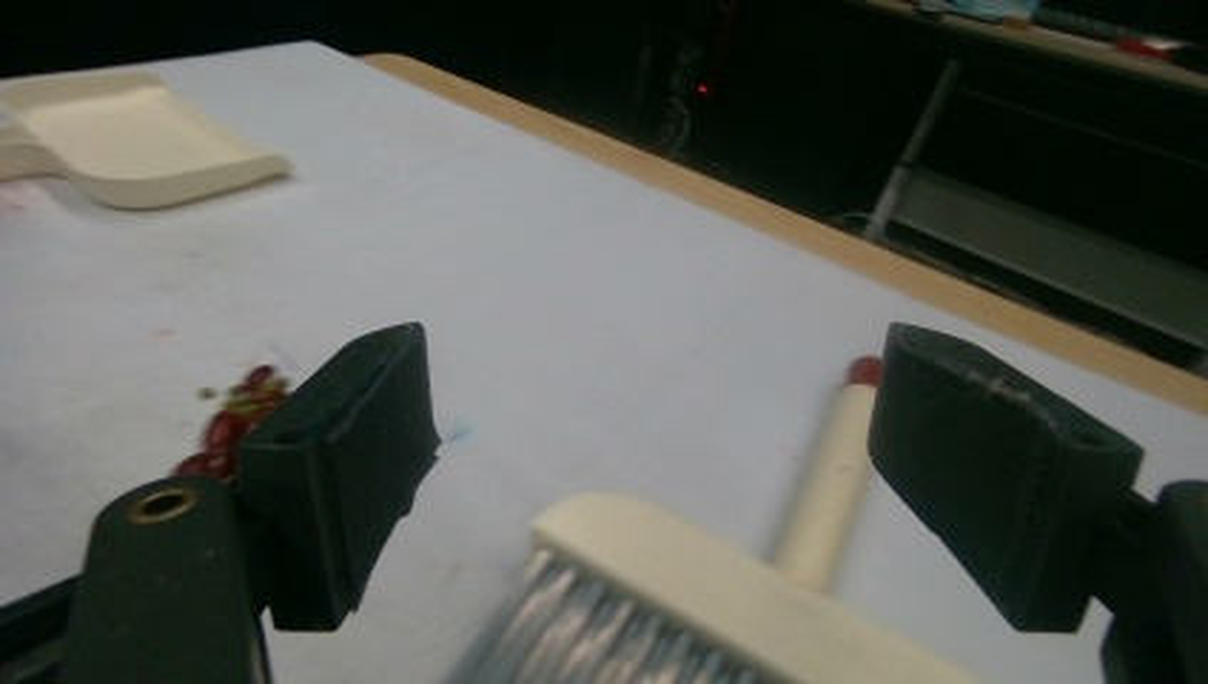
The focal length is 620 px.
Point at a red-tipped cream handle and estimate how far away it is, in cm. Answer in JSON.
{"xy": [810, 542], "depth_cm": 22.9}
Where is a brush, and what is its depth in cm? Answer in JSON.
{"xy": [648, 605], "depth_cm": 18.5}
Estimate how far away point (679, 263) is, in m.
0.377
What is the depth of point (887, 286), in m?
0.397
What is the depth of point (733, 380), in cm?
30.0
